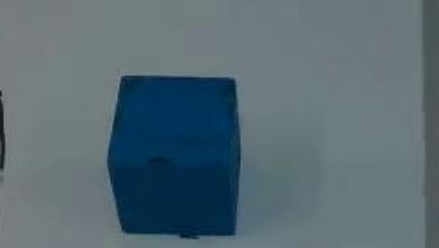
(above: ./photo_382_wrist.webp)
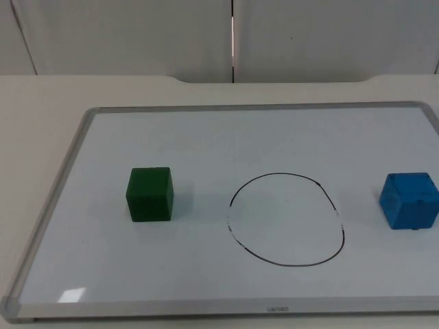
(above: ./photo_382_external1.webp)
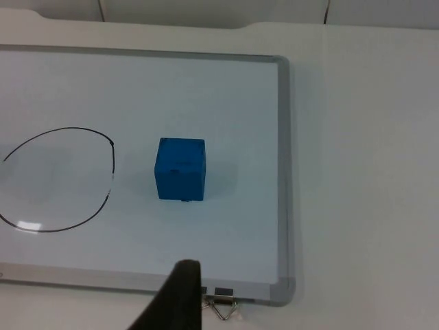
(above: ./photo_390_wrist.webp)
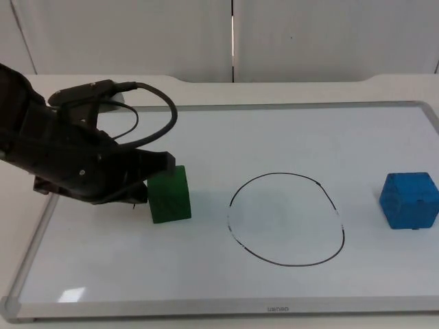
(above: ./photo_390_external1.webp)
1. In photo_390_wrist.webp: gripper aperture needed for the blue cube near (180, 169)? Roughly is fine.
0.05 metres
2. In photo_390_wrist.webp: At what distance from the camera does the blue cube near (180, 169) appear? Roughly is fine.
0.43 metres
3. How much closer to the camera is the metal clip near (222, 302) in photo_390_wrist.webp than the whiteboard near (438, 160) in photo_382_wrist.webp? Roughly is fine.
0.10 metres
